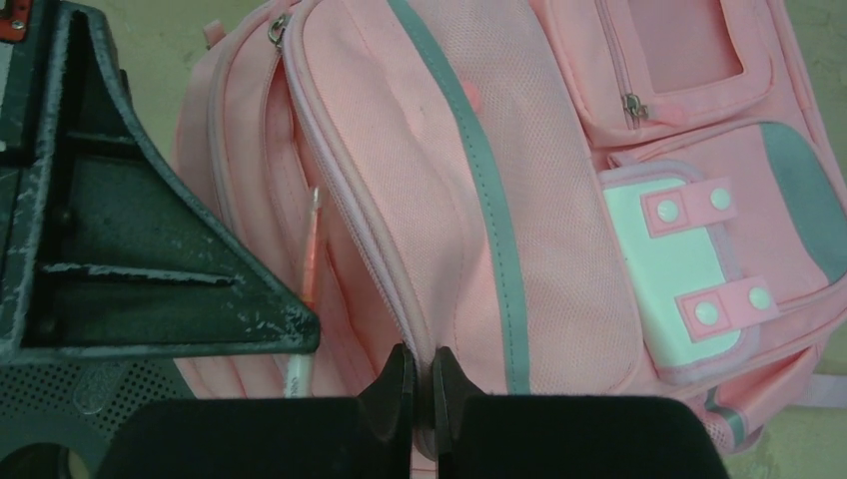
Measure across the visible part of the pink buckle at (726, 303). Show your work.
Physical size ≈ 2.5 cm
Endpoints: (721, 285), (734, 330)
Size in the image = √((734 - 721)² + (330 - 285)²) = 47 px
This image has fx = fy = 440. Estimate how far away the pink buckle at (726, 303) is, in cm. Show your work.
Depth = focal length × physical size / size in the image = 440 × 2.5 / 47 = 23.4 cm
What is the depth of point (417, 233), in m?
0.150
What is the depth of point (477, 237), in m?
0.177
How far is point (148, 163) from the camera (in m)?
0.130
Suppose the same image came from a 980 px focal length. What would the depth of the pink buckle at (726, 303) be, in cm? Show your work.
Depth = focal length × physical size / size in the image = 980 × 2.5 / 47 = 52.1 cm
